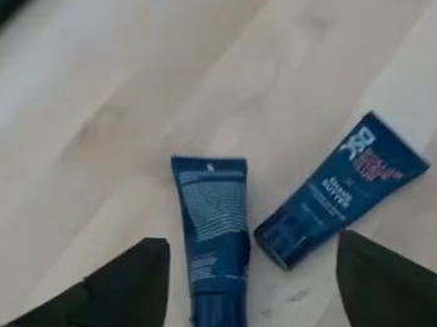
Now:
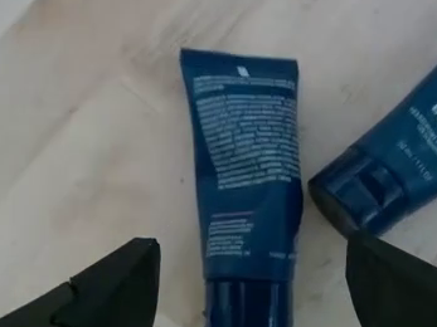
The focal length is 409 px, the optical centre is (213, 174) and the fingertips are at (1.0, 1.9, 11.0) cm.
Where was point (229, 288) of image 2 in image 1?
[206, 299]
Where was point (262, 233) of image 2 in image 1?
[223, 263]
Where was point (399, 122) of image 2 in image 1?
[302, 192]
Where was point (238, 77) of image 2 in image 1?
[207, 171]
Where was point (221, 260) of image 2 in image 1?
[199, 282]
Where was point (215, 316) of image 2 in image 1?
[198, 318]
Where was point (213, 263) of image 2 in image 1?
[195, 285]
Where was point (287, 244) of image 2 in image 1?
[239, 270]
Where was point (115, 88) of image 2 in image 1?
[130, 184]
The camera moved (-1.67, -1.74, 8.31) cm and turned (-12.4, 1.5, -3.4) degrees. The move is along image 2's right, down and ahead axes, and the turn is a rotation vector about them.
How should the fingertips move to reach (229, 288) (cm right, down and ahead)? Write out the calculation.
In image 1: (206, 299)
Lens distortion: small
Without the rotation = (206, 299) rotated by (12.4, -1.5, 3.4) degrees = (191, 206)
Shift in y = 206 - 288 = -82 px
Pixels from centre = 206 - 174 = 32 px
Depth = (focal length * move down - pixels from centre * move ahead) / shift = (409 * (-1.74) - 32 * 8.31) / (-82) = (-711.66 - 265.92) / (-82) = -977.58 / (-82) = 11.9 cm
Right of the camera = (x - centre x) * depth / focal length = (229 - 213) * 11.9 / 409 = 0.5 cm
Down from the camera = (y - centre y) * depth / focal length = (288 - 174) * 11.9 / 409 = 3.3 cm
Offset = (right, down, depth) - fingertips = (0.5, 3.3, 11.9) - (1.0, 1.9, 11.0) = (-0.5, 1.4, 0.9) cm
If I closed now, would that point be between the fingertips? maybe
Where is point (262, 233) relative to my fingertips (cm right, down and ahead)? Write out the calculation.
In image 1: (223, 263)
Lens distortion: small
Without the rotation = (223, 263) rotated by (12.4, -1.5, 3.4) degrees = (210, 173)
Shift in y = 173 - 233 = -60 px
Pixels from centre = 173 - 174 = -1 px
Depth = (focal length * move down - pixels from centre * move ahead) / shift = (409 * (-1.74) - (-1) * 8.31) / (-60) = (-711.66 - (-8.31)) / (-60) = -703.35 / (-60) = 11.7 cm
Right of the camera = (x - centre x) * depth / focal length = (262 - 213) * 11.7 / 409 = 1.4 cm
Down from the camera = (y - centre y) * depth / focal length = (233 - 174) * 11.7 / 409 = 1.7 cm
Offset = (right, down, depth) - fingertips = (1.4, 1.7, 11.7) - (1.0, 1.9, 11.0) = (0.4, -0.2, 0.7) cm
If I closed now, would that point be between the fingertips? maybe
